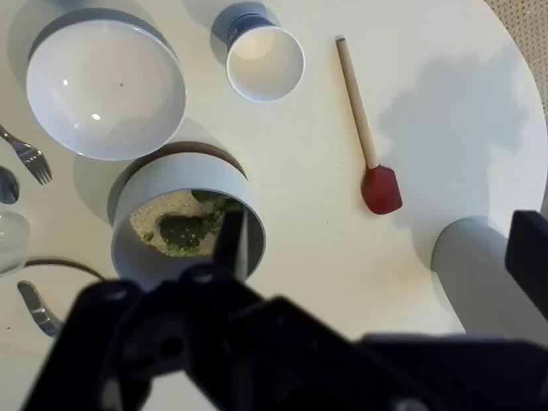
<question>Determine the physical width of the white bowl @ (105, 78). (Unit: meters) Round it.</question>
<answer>about 0.18 m</answer>
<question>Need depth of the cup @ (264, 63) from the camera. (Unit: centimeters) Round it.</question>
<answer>about 64 cm</answer>
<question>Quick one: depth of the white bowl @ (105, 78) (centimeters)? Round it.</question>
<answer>about 61 cm</answer>
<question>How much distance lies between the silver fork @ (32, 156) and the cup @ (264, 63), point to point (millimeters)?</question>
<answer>about 335 mm</answer>
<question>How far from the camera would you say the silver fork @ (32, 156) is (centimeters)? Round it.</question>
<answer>about 65 cm</answer>
